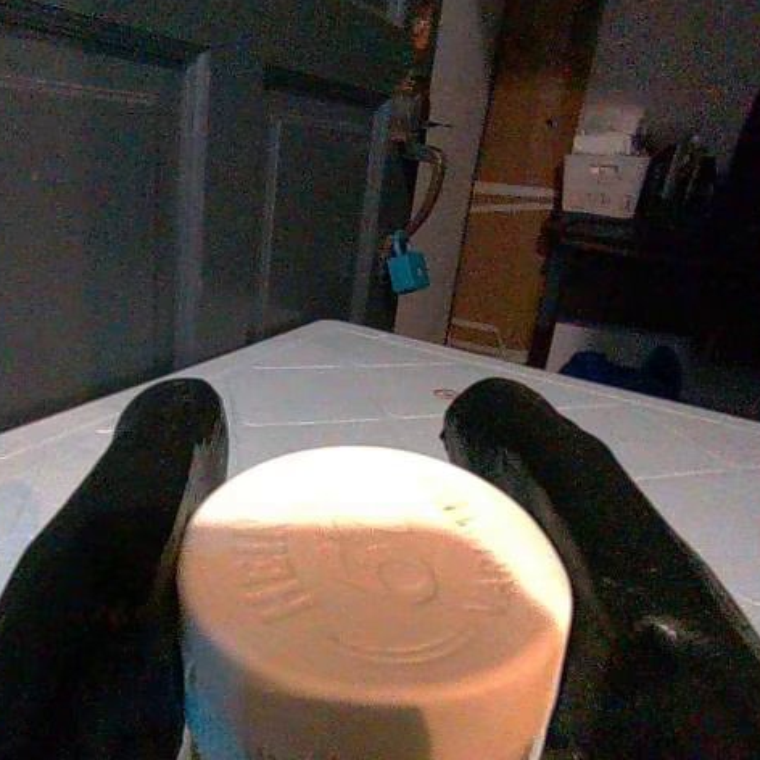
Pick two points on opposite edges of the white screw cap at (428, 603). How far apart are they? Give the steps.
Physical span ≈ 3.7 cm
Endpoints: (181, 603), (572, 603)
Span in the image = 572 - 181 = 391 px
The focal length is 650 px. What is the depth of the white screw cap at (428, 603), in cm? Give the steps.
Distance from the camera = focal length * physical span / span in the image = 650 * 3.7 / 391 = 6.2 cm
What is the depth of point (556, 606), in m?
0.061
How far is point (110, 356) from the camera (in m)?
0.460
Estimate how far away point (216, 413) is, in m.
0.087
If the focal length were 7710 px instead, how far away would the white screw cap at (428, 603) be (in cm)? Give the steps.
Distance from the camera = focal length * physical span / span in the image = 7710 * 3.7 / 391 = 73.0 cm
